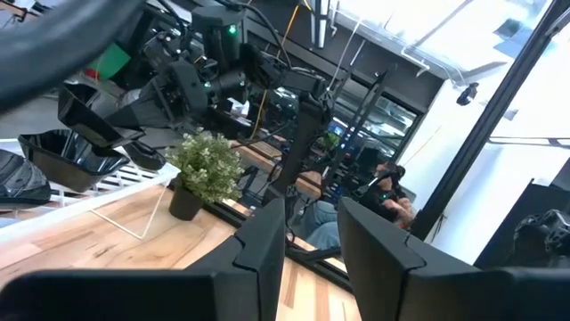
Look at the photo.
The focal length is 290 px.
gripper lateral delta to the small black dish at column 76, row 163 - left by 24.7 centimeters
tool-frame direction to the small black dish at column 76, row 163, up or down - down
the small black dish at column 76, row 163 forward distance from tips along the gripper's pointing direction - 20.3 centimeters
